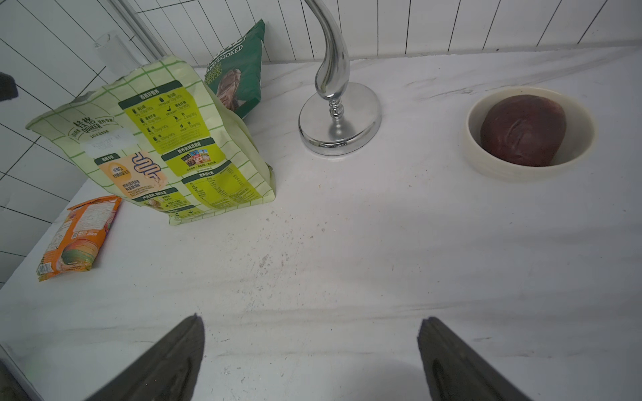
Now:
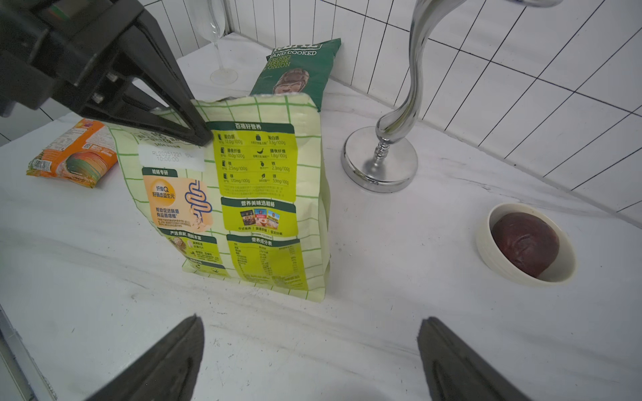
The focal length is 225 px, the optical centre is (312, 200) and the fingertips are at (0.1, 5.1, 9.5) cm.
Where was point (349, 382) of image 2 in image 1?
[366, 365]
